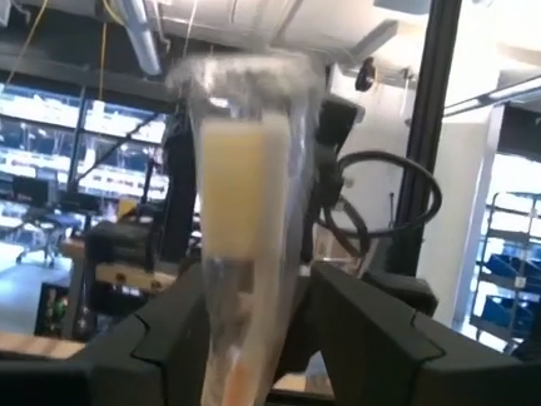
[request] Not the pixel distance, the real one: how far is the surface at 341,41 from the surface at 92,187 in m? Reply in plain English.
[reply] roughly 2.96 m
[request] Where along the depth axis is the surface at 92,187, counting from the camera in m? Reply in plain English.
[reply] Around 4.11 m.
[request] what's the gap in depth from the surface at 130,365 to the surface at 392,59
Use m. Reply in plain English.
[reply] Close to 4.24 m.
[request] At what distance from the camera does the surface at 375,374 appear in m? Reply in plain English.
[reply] Somewhere near 0.07 m.
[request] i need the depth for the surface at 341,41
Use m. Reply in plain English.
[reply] Roughly 4.15 m from the viewpoint.
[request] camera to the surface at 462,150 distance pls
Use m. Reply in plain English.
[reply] Roughly 4.45 m from the viewpoint.
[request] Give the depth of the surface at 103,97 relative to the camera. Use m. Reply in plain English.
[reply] 4.16 m or so.
